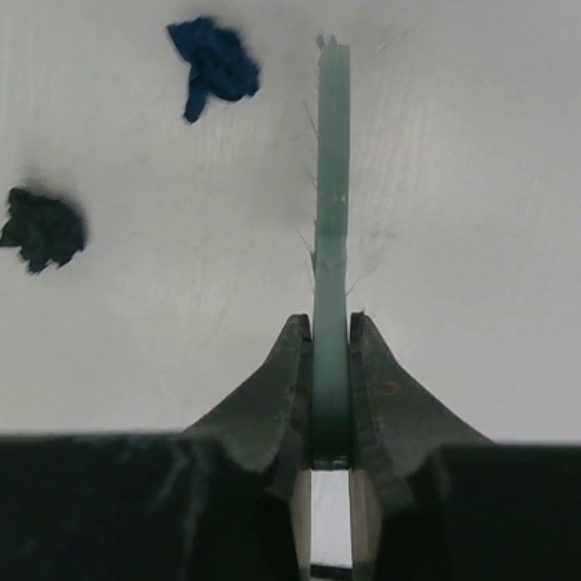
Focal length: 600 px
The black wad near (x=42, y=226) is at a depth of 33.8 centimeters.
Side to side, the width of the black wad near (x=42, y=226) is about 4.3 centimeters.
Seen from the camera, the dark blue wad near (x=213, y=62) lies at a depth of 32.1 centimeters.
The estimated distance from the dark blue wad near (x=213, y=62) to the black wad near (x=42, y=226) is 13.5 centimeters.
